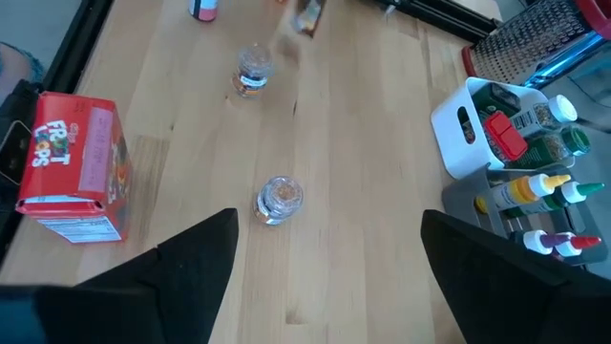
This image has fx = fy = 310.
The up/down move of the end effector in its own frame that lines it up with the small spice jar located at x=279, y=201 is 7.4 cm down.
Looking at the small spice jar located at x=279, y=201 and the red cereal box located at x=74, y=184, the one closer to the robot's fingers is the red cereal box.
